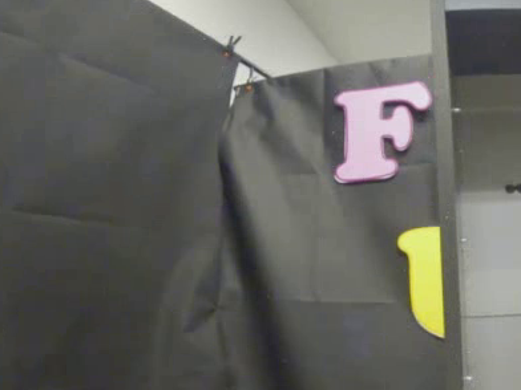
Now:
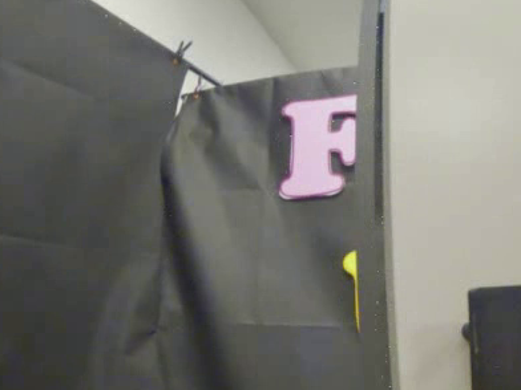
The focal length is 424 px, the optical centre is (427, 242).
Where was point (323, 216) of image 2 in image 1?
[378, 199]
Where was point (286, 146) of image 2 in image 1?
[340, 133]
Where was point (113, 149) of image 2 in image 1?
[172, 137]
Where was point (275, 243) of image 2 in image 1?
[332, 224]
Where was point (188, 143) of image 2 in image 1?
[244, 132]
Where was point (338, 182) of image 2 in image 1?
[391, 166]
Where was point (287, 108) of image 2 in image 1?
[339, 97]
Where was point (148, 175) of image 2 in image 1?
[206, 163]
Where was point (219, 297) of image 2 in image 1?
[279, 277]
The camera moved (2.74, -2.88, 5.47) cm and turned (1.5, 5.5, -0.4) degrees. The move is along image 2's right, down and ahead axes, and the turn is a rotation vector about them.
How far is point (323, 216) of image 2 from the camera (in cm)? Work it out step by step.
Match in image 1: (378, 199)
Lens distortion: too large to triangulate
Depth ≈ 103.8 cm
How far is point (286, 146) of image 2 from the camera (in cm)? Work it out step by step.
Match in image 1: (340, 133)
Lens distortion: too large to triangulate
Depth ≈ 109.5 cm
